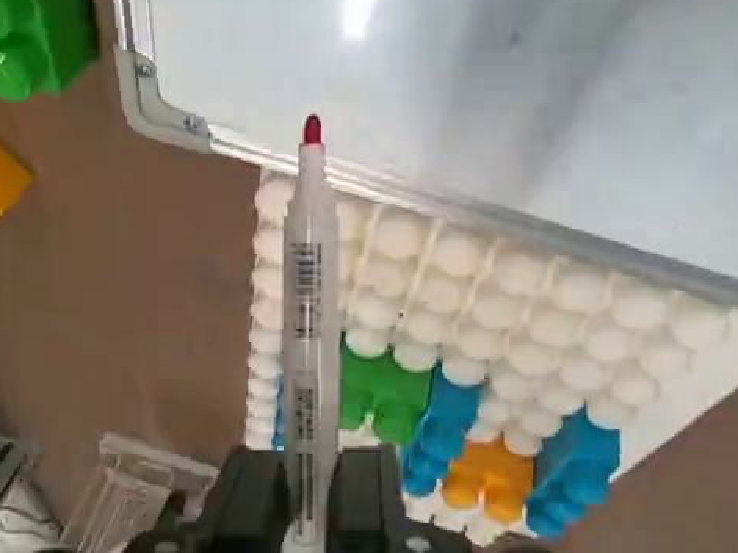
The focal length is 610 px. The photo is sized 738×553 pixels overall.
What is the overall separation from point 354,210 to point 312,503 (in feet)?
0.62

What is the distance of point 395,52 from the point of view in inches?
9.68

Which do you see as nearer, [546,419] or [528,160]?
[528,160]

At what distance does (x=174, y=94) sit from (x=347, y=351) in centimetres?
18.7

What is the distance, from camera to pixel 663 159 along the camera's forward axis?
254 mm

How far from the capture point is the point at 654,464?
46.1 cm

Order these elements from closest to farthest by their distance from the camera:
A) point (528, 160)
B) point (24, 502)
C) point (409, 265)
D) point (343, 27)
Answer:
point (343, 27) → point (528, 160) → point (409, 265) → point (24, 502)

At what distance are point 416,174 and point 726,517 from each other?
1.392 feet

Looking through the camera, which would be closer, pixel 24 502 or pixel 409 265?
pixel 409 265

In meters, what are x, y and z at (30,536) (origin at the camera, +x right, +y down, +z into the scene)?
(-0.709, 0.546, 1.230)

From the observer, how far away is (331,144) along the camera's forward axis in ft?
0.93

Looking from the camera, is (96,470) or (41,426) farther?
(96,470)

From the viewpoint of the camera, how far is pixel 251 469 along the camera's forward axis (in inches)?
5.03

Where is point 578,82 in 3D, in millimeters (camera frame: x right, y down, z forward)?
(82, -76, 239)

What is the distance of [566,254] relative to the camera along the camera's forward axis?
29.8 centimetres

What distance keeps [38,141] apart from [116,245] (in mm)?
88

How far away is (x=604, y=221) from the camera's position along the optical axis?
0.925 ft

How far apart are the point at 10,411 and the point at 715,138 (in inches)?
30.69

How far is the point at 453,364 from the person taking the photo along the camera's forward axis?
37.3 cm

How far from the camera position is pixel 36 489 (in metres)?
0.96

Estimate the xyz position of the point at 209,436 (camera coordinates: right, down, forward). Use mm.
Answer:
(-170, 170, 634)

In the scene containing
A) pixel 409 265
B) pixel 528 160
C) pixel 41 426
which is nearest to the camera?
pixel 528 160

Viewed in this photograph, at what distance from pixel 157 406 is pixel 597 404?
1.408 feet
